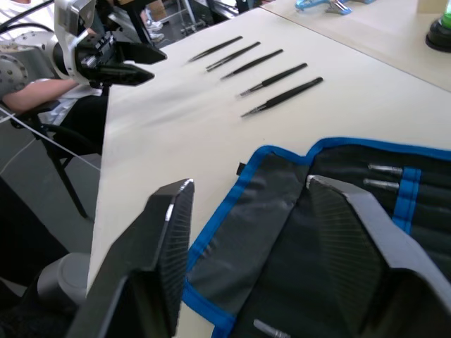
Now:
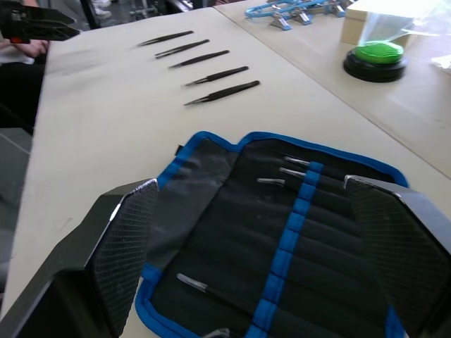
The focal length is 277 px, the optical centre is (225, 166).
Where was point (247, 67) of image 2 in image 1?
[306, 64]
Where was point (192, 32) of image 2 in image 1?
[241, 37]
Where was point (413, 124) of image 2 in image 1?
out of view
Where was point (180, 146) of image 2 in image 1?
[241, 164]
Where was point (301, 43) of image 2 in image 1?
[367, 25]
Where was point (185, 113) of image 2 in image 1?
[243, 125]
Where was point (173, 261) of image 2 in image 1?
[247, 304]
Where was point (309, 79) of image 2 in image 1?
[383, 65]
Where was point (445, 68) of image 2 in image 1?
out of view
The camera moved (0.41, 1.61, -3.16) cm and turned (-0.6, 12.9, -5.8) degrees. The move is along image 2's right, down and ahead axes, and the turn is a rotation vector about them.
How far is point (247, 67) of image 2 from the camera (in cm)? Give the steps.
In image 1: (306, 64)
Lens distortion: small
Without the rotation = (306, 64) rotated by (0.6, -12.9, 5.8) degrees = (251, 70)
Disparity in x = 251 - 247 = 4 px, too small to triangulate
Depth by eye: about 45.4 cm
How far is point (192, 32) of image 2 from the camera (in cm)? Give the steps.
In image 1: (241, 37)
Lens distortion: small
Without the rotation = (241, 37) rotated by (0.6, -12.9, 5.8) degrees = (192, 32)
Disparity in x = 192 - 192 = 0 px, too small to triangulate
Depth by eye: about 58.4 cm
